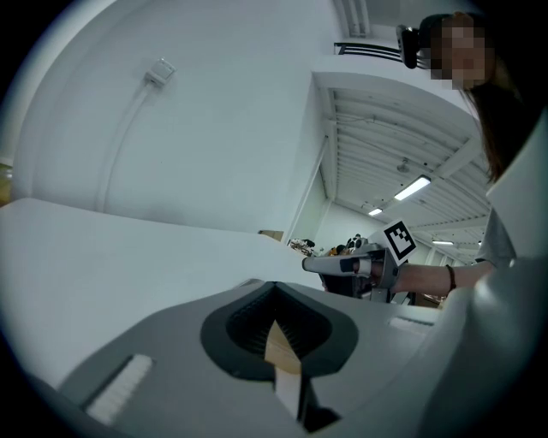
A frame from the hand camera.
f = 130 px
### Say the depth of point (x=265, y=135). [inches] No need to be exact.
31

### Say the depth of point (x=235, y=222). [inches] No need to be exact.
34

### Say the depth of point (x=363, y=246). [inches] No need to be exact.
8

